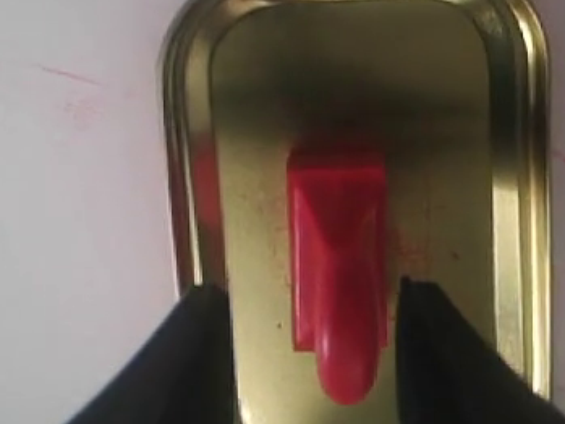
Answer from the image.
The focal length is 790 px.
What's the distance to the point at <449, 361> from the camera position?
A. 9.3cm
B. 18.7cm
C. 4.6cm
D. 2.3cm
A.
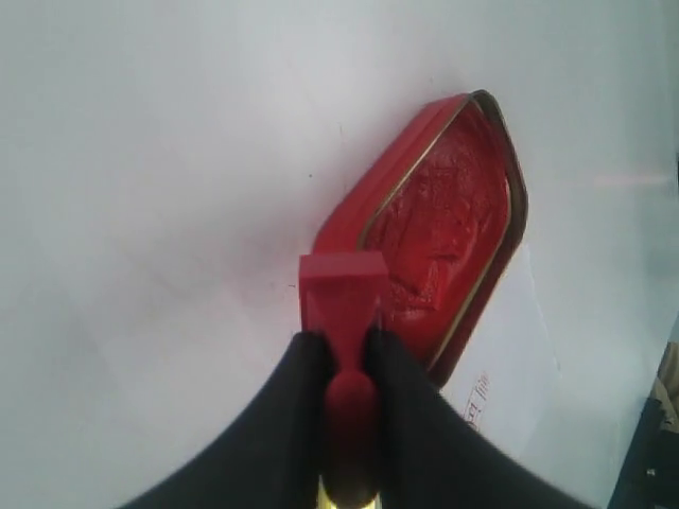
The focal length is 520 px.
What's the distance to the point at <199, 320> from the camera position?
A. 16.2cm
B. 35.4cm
A.
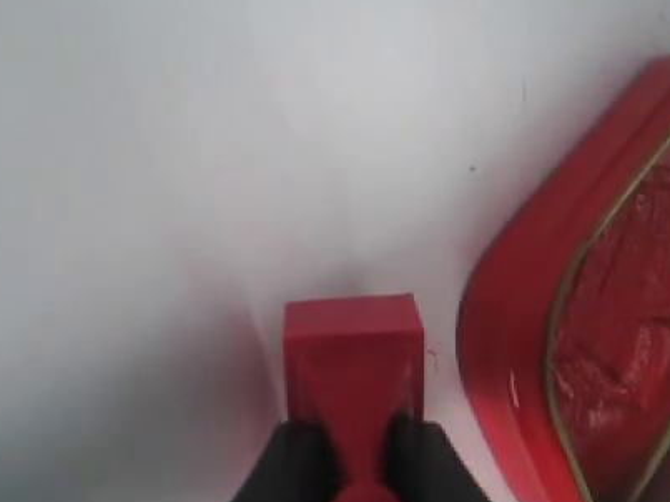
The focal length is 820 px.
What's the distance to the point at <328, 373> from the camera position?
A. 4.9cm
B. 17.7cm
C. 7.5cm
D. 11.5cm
D.
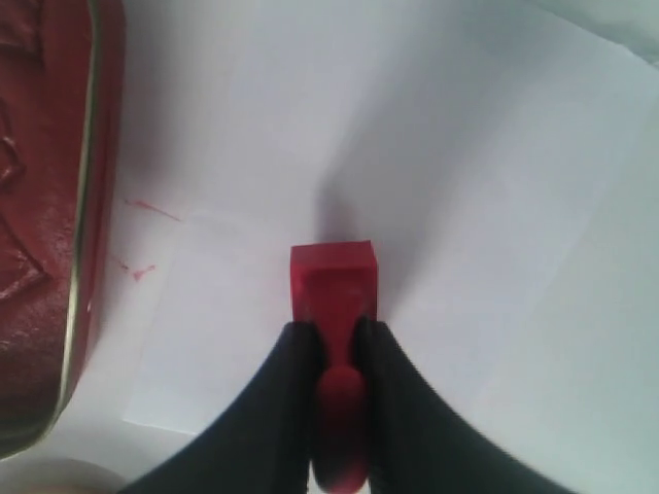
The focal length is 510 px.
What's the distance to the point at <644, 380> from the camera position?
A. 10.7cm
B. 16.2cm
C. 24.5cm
B.
